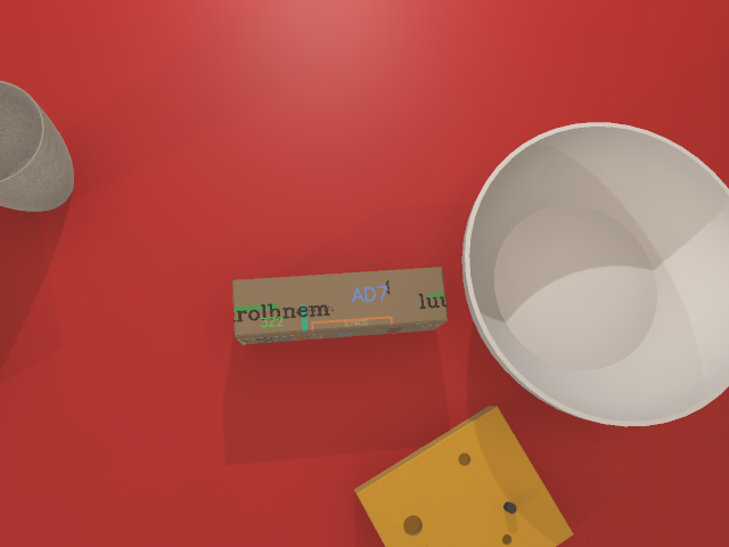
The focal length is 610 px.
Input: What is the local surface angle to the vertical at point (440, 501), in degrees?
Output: about 90 degrees
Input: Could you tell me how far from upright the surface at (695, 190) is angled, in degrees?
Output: about 18 degrees
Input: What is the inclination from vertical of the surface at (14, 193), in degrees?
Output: about 2 degrees
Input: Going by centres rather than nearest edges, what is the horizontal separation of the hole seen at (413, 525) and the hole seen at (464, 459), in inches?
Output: about 1.8 inches
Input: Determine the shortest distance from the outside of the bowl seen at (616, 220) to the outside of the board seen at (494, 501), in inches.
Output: about 0.9 inches
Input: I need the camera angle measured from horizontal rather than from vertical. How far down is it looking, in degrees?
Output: about 76 degrees
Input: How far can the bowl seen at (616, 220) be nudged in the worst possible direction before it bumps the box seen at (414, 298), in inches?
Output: about 0.4 inches
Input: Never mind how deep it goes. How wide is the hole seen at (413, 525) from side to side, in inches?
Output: about 0.4 inches
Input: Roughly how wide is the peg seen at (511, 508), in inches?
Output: about 0.2 inches
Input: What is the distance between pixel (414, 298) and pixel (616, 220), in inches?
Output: about 6.2 inches
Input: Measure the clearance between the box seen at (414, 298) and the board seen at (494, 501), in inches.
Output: about 2.2 inches
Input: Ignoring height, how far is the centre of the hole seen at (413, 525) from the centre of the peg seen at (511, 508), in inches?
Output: about 2.2 inches
